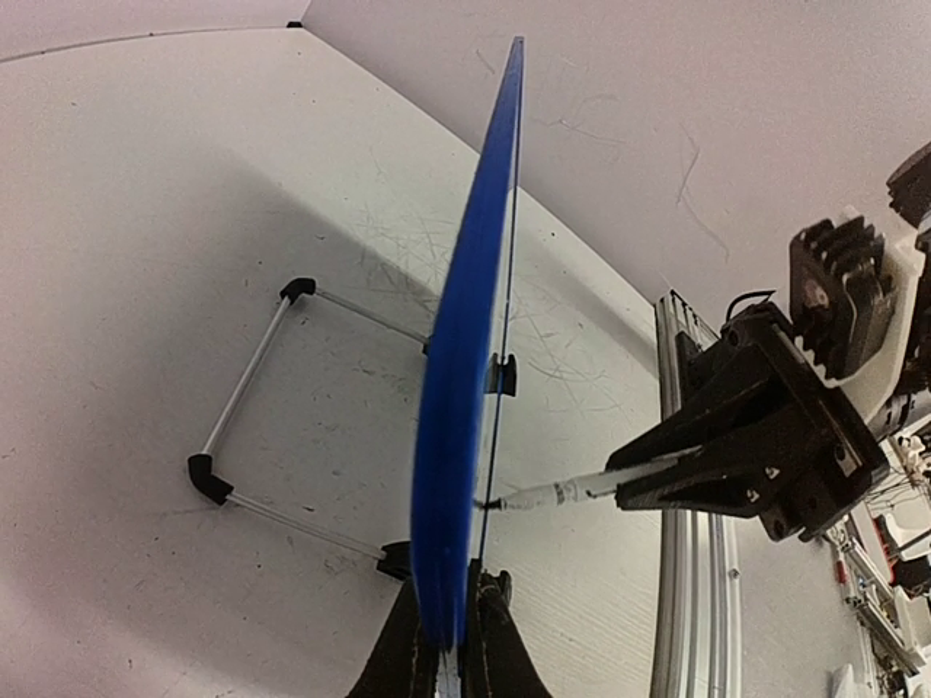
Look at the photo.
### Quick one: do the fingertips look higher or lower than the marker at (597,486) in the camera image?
In the camera image, the fingertips appear lower than the marker at (597,486).

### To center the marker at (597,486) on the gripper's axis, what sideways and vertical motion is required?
Move 54 mm right and 40 mm down.

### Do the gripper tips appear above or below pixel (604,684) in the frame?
In the frame, the gripper tips are above pixel (604,684).

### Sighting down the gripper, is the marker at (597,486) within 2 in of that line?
No

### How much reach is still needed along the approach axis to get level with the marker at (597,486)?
Looks like 75 mm.

